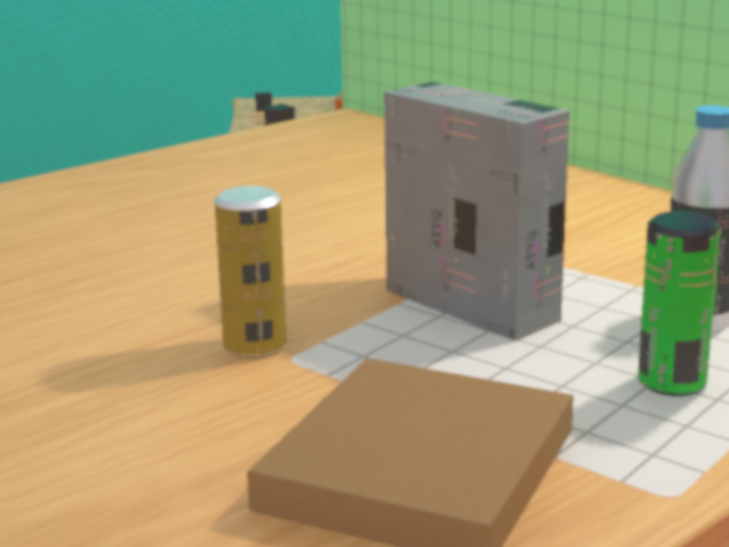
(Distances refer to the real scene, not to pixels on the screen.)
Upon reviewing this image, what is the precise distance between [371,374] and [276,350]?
0.423 feet

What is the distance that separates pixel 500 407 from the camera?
0.847 metres

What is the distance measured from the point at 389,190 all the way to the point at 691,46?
0.456 m

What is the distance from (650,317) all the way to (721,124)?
18.7cm

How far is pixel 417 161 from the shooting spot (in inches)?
41.41

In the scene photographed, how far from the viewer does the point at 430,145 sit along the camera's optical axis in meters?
1.035

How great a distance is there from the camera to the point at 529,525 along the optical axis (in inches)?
30.10

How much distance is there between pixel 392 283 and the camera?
1.120 m

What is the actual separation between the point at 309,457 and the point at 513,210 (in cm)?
30.1

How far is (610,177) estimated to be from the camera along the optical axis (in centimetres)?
145.9

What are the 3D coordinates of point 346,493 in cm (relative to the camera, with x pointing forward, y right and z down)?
(74.8, -1.1, 13.4)

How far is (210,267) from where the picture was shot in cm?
119.6

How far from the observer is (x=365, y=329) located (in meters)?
1.049

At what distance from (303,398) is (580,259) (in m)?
0.388

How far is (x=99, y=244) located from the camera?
4.154 ft

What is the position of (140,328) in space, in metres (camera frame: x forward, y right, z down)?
(1.062, -0.194, 0.048)

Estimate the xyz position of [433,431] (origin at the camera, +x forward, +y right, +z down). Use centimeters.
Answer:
(81.7, 4.6, 10.6)
